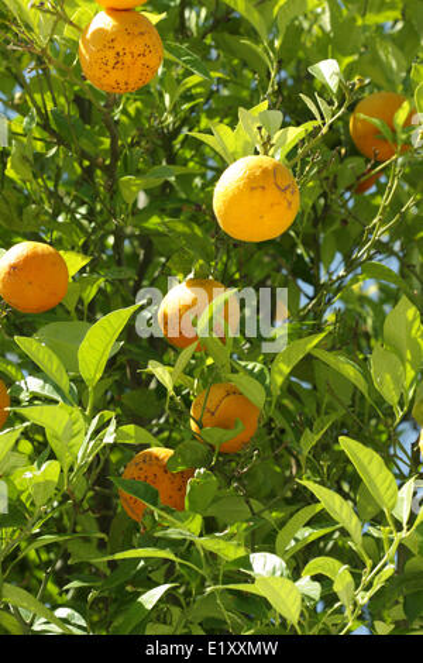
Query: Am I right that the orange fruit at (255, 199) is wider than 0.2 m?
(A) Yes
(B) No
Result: (B)
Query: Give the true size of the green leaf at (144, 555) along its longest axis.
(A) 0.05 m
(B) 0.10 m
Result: (B)
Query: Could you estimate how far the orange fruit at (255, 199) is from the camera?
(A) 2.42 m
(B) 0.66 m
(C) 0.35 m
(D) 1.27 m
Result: (D)
